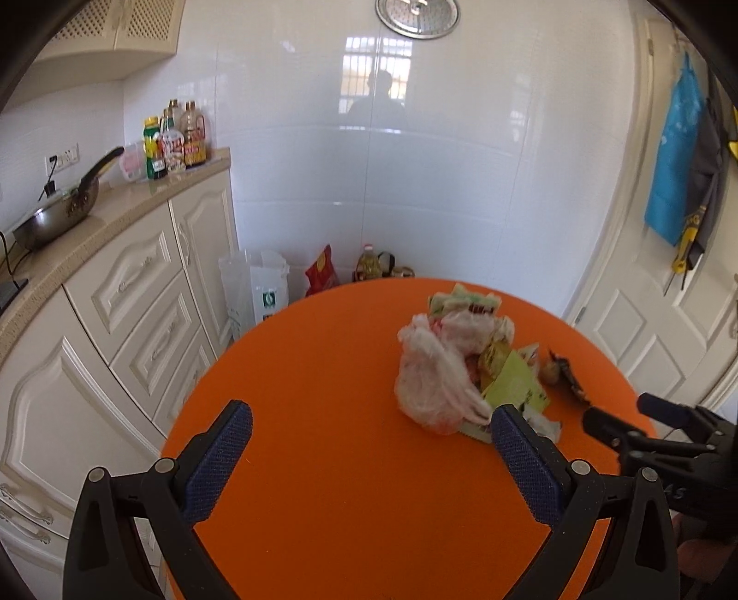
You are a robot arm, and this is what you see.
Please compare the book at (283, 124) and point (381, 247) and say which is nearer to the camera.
not visible
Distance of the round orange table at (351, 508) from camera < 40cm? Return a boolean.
true
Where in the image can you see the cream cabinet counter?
(139, 203)
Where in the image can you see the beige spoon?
can't see any beige spoon
